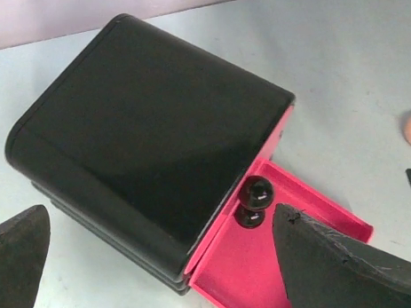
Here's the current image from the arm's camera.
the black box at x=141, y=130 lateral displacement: Left by 1.8 centimeters
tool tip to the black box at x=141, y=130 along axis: 15.2 centimeters
